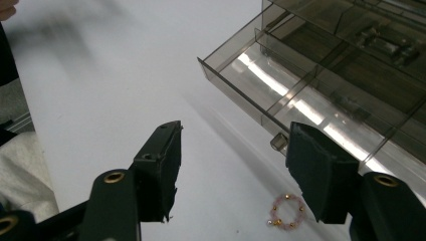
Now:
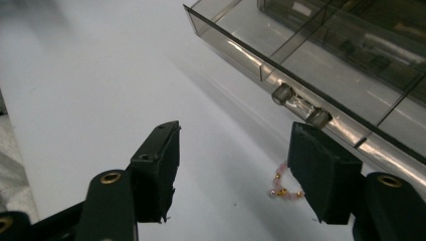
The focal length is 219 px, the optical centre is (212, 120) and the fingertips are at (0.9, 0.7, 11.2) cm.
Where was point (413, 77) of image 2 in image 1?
[390, 127]
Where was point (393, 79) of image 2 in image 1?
[374, 126]
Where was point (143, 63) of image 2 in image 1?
[158, 97]
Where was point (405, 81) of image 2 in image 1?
[384, 129]
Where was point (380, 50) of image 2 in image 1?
[361, 104]
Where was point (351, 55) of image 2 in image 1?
[339, 103]
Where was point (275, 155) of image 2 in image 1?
[272, 189]
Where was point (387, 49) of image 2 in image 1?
[367, 104]
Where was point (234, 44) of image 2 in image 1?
[238, 94]
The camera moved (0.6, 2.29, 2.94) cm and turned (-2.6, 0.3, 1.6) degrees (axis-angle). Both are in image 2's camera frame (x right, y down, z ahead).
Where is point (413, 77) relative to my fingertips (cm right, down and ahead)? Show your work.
Same point in image 1: (390, 127)
Lens distortion: small
Corrected for the turn = (390, 127) rotated by (2.6, -0.3, -1.6) degrees = (388, 112)
Disparity in y = 112 − 77 = 35 px
Pixels from centre = 112 − 120 = -8 px
Depth = (focal length × move down − pixels from centre × move ahead) / disparity = (219 × 2.29 − (-8) × 2.94) / 35 = (501.51 − (-23.52)) / 35 = 525.03 / 35 = 15.0 cm
Right of the camera = (x − centre x) × depth / focal length = (413 − 212) × 15.0 / 219 = 13.8 cm
Down from the camera = (y − centre y) × depth / focal length = (77 − 120) × 15.0 / 219 = -2.9 cm
From the fingertips = (right, down, depth) − fingertips = (13.8, -2.9, 15.0) − (0.9, 0.7, 11.2) = (12.9, -3.6, 3.8) cm
Is that point where the fingertips would close? no
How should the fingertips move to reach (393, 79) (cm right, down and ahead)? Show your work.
Same point in image 1: (374, 126)
Lens distortion: small
Corrected for the turn = (374, 126) rotated by (2.6, -0.3, -1.6) degrees = (372, 112)
Disparity in y = 112 − 79 = 33 px
Pixels from centre = 112 − 120 = -8 px
Depth = (focal length × move down − pixels from centre × move ahead) / disparity = (219 × 2.29 − (-8) × 2.94) / 33 = (501.51 − (-23.52)) / 33 = 525.03 / 33 = 15.9 cm
Right of the camera ≈ 13.3 cm
Down from the camera ≈ -3.0 cm
From the fingertips = (right, down, depth) − fingertips = (13.3, -3.0, 15.9) − (0.9, 0.7, 11.2) = (12.4, -3.7, 4.7) cm
Is that point where the fingertips would close? no
